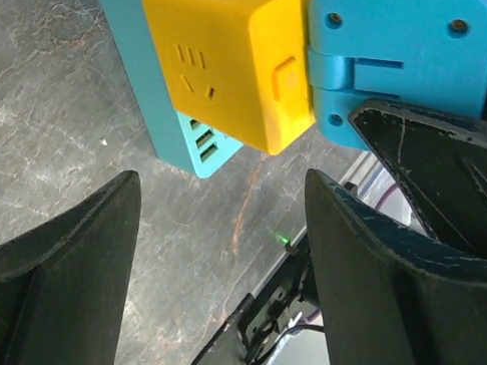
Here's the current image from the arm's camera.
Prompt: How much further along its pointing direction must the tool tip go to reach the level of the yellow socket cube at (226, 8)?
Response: Approx. 1.5 inches.

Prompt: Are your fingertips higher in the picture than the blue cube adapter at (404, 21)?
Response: No.

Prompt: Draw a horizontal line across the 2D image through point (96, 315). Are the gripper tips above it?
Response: Yes.

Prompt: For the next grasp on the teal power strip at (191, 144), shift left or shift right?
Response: Left, I think.

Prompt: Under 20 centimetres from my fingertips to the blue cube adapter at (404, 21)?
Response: yes

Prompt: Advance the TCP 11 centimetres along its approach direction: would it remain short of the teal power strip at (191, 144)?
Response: no

